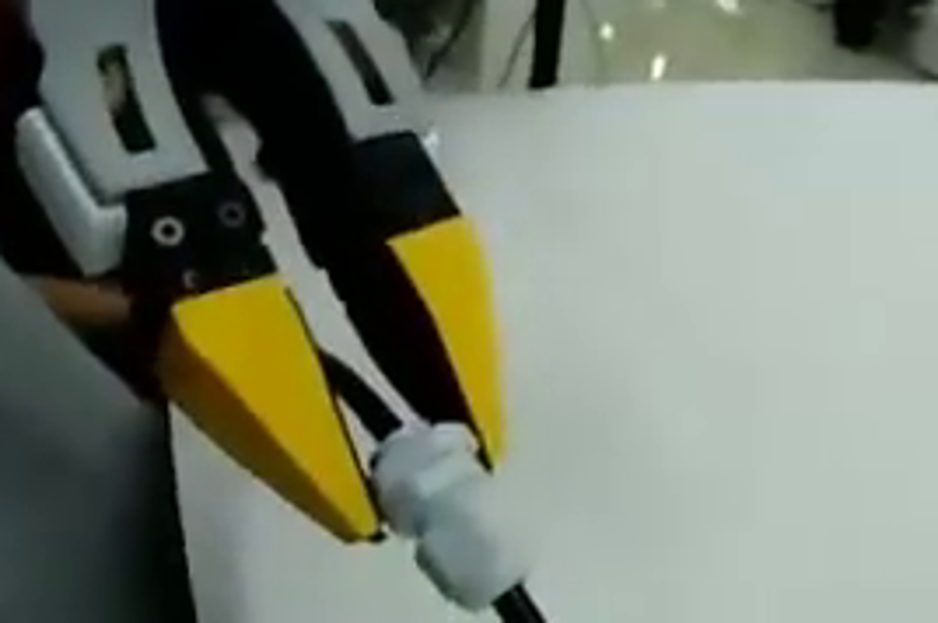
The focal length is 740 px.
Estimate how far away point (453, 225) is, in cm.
14.2
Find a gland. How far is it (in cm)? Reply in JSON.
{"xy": [456, 530], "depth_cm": 11.4}
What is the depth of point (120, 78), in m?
0.11
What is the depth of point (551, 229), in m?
0.50
